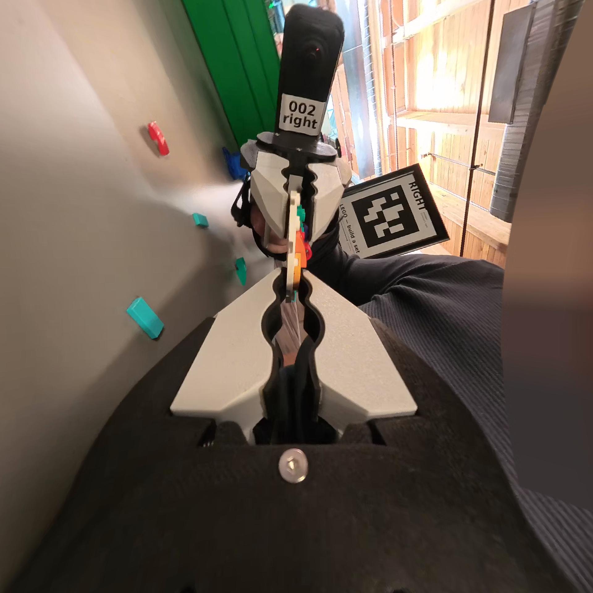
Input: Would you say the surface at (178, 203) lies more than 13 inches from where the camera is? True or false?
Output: false
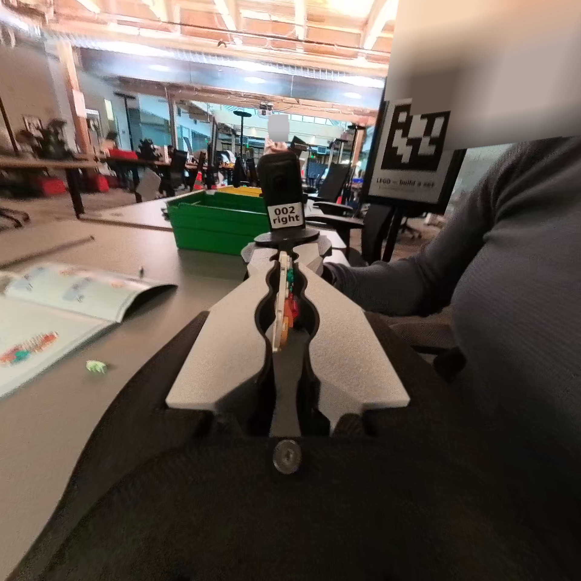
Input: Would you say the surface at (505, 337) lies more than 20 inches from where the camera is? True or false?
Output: false
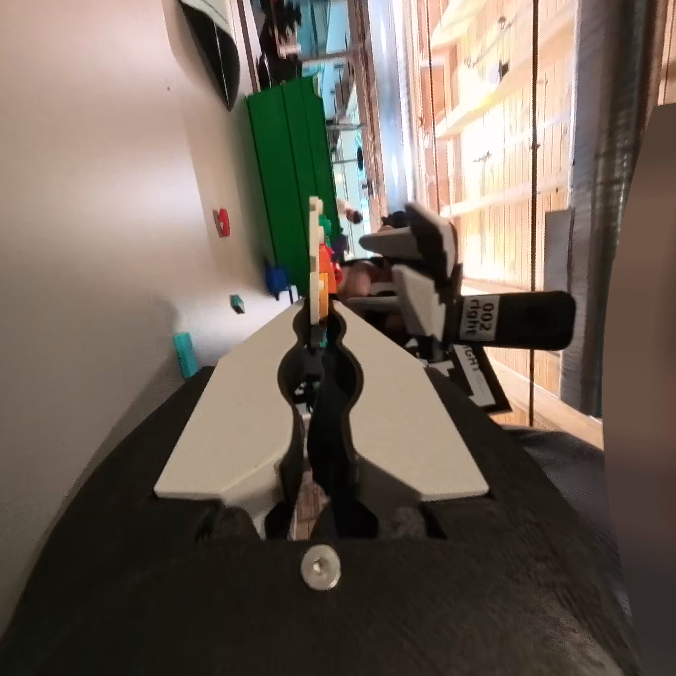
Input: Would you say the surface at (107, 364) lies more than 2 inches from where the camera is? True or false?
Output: true
